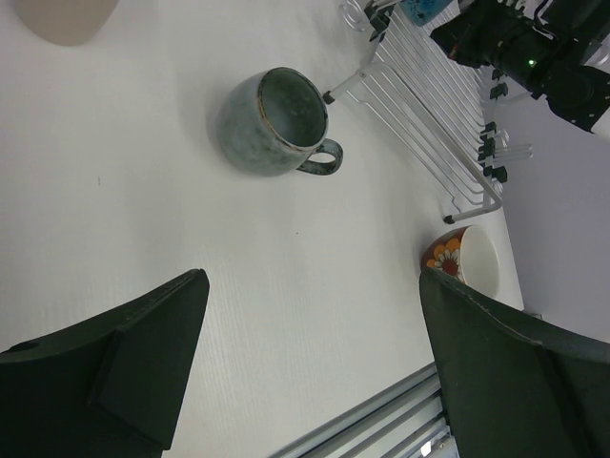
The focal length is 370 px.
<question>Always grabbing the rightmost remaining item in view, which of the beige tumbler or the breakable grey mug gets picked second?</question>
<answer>The beige tumbler.</answer>
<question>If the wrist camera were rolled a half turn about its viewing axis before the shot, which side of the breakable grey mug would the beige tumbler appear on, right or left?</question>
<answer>Right.</answer>
